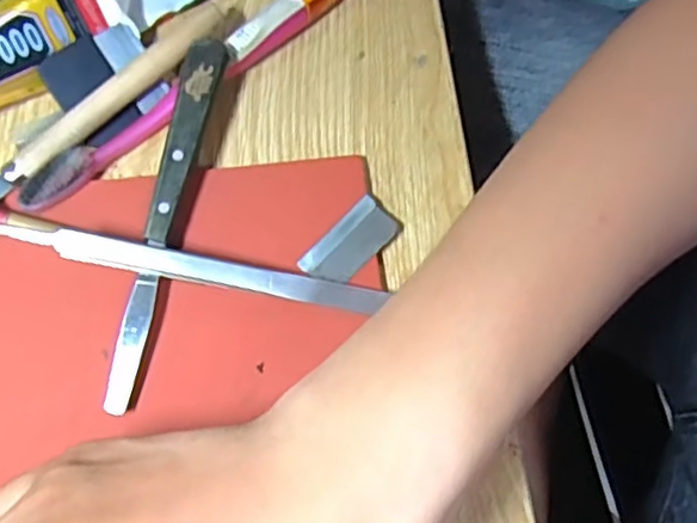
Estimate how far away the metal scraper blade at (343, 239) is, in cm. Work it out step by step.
Opposite edges: (306, 274), (379, 202)
Real span across the view ≈ 3.9 cm
Apparent span = √((379 - 306)² + (274 - 202)²) = 103 px
Focal length ≈ 710 px
Depth = focal length · real span / apparent span = 710 · 3.9 / 103 = 26.9 cm
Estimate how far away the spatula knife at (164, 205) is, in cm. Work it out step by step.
Opposite edges: (212, 39), (107, 412)
Real span across the view ≈ 14.4 cm
Apparent span = √((212 - 107)² + (412 - 39)²) = 387 px
Depth = focal length · real span / apparent span = 710 · 14.4 / 387 = 26.4 cm
